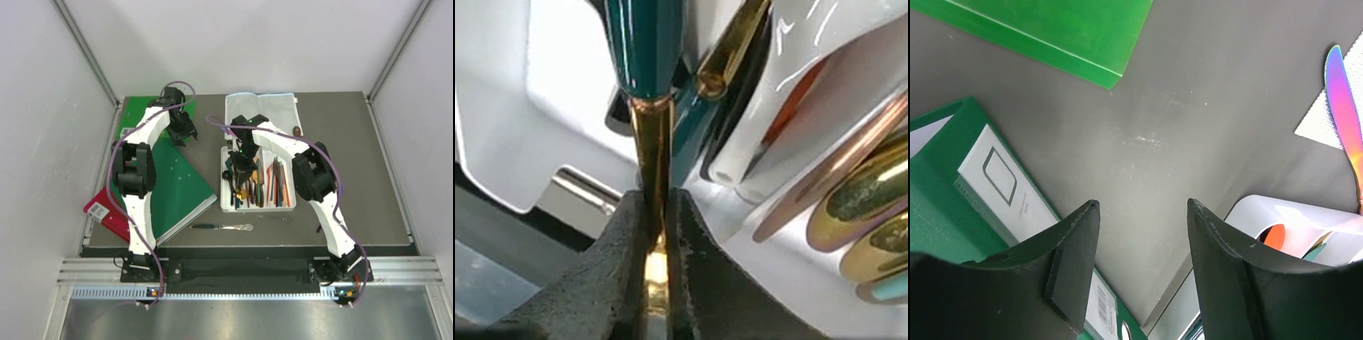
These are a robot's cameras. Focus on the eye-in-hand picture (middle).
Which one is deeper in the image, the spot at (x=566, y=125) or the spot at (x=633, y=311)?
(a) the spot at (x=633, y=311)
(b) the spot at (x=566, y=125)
(b)
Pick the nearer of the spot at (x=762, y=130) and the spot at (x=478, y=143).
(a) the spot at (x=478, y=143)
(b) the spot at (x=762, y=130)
(b)
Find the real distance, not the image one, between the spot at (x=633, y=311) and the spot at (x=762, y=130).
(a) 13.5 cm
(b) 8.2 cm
(b)
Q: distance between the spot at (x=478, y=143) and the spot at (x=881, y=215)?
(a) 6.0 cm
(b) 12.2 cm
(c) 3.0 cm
(b)
